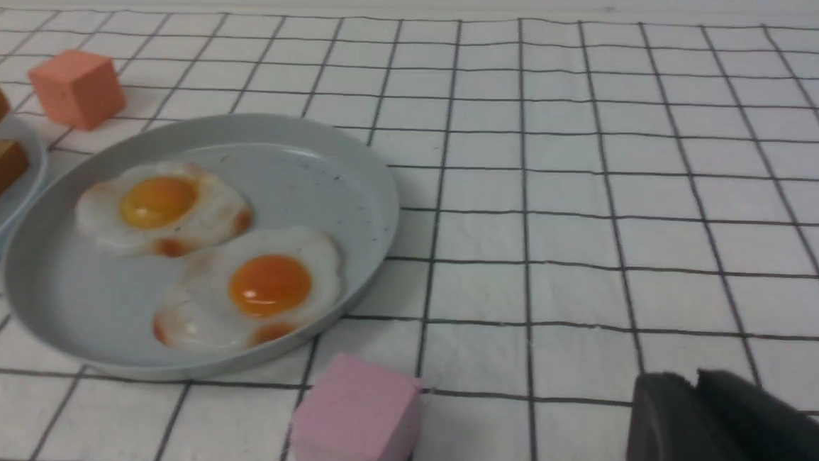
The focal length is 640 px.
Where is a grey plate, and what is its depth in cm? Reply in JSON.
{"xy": [314, 181], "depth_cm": 36.8}
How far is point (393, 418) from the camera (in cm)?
22.0
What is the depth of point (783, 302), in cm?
30.2
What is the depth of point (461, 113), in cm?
42.3
